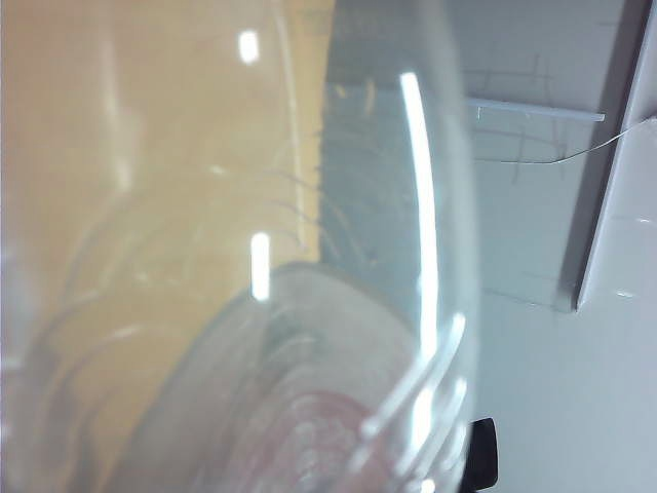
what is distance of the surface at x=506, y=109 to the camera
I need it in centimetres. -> 152
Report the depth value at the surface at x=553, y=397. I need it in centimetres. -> 166
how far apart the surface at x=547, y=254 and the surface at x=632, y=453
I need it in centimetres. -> 78
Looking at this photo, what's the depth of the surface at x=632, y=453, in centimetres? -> 164
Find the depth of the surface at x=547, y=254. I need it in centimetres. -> 157
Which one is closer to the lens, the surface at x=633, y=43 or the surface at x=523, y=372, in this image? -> surface at x=633, y=43
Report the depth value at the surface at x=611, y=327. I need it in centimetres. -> 157
